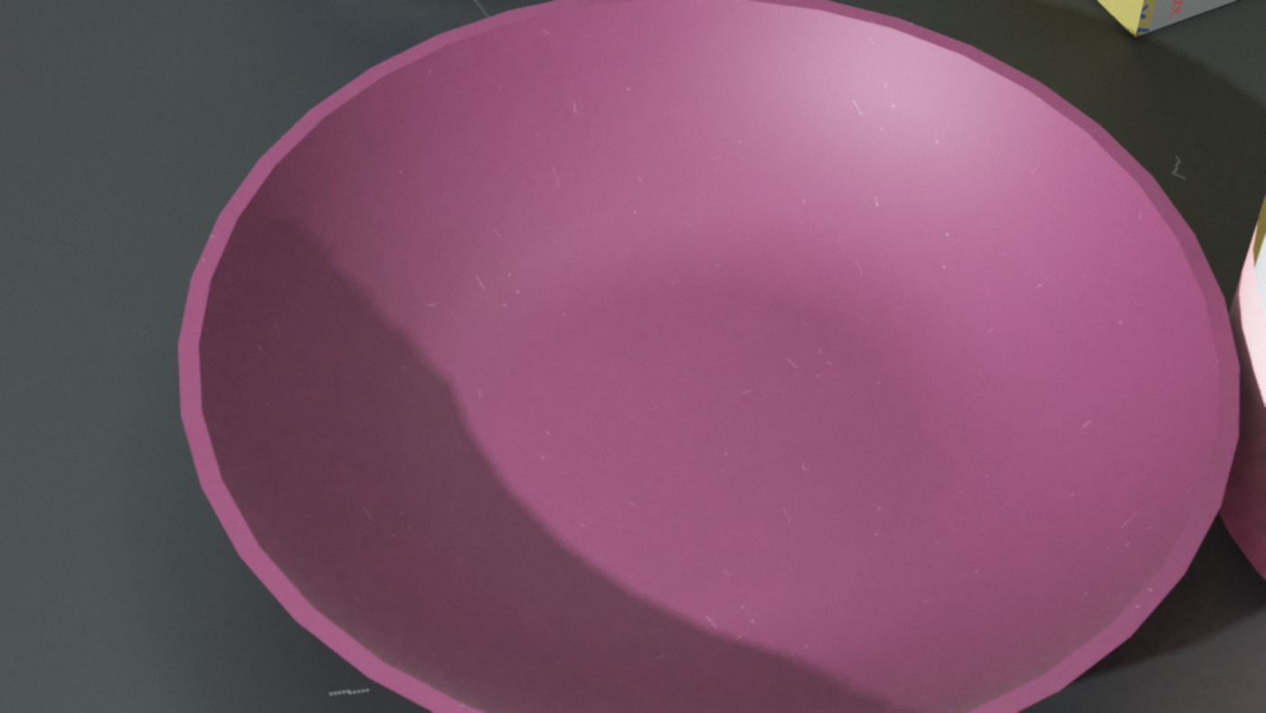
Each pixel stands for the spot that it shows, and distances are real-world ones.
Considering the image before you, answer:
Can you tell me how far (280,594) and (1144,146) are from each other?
7.54 inches

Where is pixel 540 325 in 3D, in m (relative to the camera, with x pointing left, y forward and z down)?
(0.015, 0.373, -0.005)

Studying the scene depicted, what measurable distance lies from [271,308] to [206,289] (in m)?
0.014

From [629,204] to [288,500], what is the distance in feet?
0.296

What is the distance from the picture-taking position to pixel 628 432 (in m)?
0.358

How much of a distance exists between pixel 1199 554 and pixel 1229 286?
5.9 cm

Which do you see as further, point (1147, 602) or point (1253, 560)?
point (1253, 560)

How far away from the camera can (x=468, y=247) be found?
377 millimetres

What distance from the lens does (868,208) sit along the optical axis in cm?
38.3

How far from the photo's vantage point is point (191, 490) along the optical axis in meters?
0.354

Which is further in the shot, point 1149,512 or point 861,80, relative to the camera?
point 861,80

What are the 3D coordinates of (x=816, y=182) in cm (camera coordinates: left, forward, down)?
(-3.1, 38.6, -3.0)

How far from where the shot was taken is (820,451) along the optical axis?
1.168ft

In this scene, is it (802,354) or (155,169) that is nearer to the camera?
(802,354)

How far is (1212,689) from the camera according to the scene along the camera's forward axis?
0.332 meters

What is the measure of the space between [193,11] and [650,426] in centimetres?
13.7

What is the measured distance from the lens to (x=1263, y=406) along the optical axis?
33.2 cm

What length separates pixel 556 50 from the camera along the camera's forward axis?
38.4 cm

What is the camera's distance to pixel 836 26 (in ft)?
1.258

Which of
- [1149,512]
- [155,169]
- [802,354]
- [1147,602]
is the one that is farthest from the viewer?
[155,169]

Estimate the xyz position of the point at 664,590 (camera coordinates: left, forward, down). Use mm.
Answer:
(-5, 338, 35)

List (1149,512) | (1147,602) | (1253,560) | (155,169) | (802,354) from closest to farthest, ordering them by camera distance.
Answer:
(1147,602) < (1149,512) < (1253,560) < (802,354) < (155,169)

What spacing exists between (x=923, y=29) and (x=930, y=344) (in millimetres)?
54
